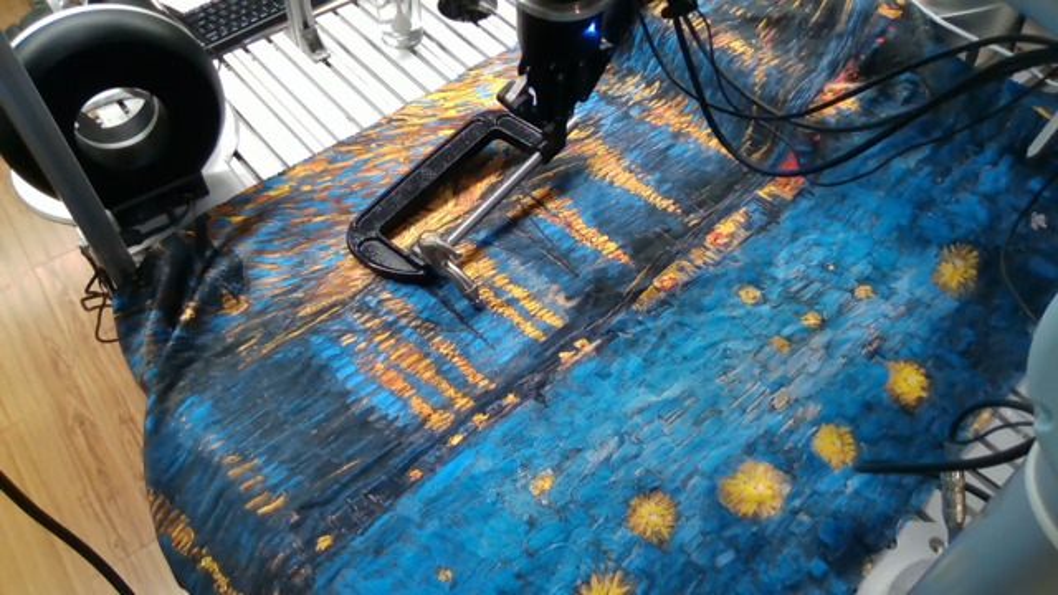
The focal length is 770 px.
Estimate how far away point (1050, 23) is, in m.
0.36
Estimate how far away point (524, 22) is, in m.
0.63
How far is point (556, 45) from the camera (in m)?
0.63
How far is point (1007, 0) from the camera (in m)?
0.37
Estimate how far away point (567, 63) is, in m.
0.68
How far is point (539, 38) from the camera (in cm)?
63.3
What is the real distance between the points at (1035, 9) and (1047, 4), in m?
0.008
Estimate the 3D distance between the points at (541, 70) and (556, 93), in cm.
3.2
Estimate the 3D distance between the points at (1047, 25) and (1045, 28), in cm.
0.4
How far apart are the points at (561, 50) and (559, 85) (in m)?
0.05
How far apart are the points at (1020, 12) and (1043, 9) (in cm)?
1.9
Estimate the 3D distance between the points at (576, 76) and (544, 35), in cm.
7.6
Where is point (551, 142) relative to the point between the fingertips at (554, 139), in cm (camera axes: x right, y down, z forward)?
-0.4, 0.6, -1.4
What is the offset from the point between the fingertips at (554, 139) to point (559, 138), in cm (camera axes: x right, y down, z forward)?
0.4, 0.2, -1.8
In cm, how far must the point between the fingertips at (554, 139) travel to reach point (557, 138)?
2.0
